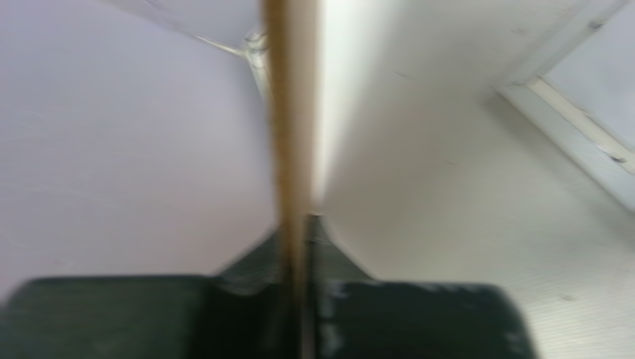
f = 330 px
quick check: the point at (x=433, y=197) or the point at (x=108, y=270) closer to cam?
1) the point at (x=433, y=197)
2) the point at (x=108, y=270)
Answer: 2) the point at (x=108, y=270)
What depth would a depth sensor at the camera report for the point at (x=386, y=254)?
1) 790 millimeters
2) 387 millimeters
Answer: 2) 387 millimeters
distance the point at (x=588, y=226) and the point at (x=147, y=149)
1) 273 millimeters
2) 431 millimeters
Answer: 2) 431 millimeters
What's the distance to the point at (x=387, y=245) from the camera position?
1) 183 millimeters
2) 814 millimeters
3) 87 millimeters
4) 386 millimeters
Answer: 4) 386 millimeters
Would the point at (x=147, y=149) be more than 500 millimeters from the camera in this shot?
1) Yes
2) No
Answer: 2) No
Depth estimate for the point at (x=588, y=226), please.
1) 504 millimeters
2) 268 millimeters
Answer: 2) 268 millimeters
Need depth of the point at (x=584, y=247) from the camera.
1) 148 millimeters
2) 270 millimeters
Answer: 2) 270 millimeters
